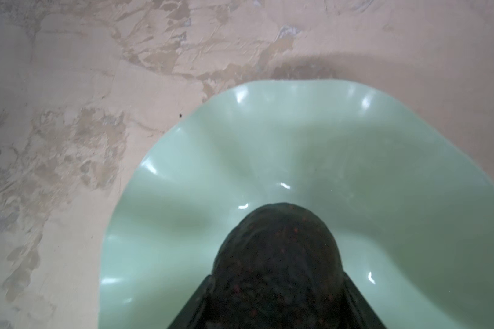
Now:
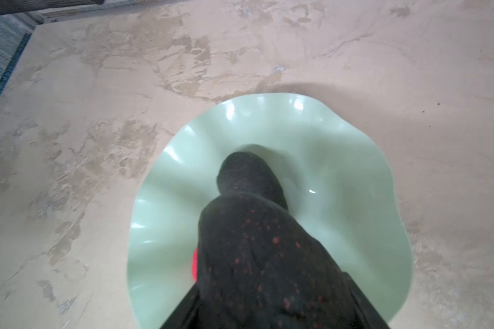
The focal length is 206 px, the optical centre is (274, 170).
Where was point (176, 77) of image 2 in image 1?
[143, 45]
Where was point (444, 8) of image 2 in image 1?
out of view
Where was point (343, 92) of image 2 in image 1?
[383, 66]
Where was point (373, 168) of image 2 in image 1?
[464, 200]
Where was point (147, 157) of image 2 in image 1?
[116, 160]
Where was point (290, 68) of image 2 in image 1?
[306, 30]
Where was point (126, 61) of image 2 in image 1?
[72, 21]
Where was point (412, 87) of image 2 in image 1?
[483, 56]
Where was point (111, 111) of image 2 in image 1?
[60, 95]
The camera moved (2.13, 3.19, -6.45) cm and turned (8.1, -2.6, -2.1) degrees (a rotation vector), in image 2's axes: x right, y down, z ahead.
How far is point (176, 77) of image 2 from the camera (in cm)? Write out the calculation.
In image 1: (143, 45)
Lens distortion: small, but non-square pixels can throw off triangulation
Depth ≈ 31.6 cm
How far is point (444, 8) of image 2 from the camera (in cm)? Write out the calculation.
In image 1: out of view, so can't triangulate
Depth ≈ 24.2 cm
